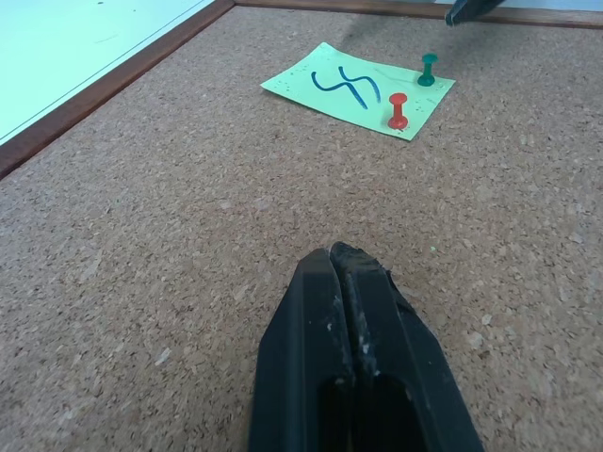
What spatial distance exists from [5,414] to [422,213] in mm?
125

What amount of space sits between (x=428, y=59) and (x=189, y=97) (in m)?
0.113

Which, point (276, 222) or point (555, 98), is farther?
point (555, 98)

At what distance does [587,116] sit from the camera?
0.143m

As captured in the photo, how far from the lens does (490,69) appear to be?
0.172m

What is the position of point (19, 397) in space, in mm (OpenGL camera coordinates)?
(-70, -42, -90)

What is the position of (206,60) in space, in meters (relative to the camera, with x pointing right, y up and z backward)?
(-0.053, 0.095, -0.203)

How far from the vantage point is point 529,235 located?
108 mm

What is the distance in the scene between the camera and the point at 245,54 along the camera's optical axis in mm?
205

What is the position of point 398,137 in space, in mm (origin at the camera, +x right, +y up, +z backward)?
(38, 36, -144)

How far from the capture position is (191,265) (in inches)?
4.38

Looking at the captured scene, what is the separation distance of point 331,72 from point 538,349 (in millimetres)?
148

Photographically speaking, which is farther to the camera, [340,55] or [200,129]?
[340,55]

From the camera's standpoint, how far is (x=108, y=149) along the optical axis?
0.506 feet

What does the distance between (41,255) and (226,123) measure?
0.086m

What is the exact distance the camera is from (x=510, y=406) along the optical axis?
79 mm

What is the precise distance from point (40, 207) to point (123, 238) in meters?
0.042

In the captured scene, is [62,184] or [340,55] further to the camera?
[340,55]

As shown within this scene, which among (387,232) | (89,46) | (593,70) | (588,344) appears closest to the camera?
(588,344)

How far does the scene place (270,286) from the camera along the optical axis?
10.4 cm

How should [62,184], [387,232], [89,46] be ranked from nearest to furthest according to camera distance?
1. [387,232]
2. [62,184]
3. [89,46]

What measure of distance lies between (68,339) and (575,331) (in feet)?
0.431

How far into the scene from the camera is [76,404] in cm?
8.8
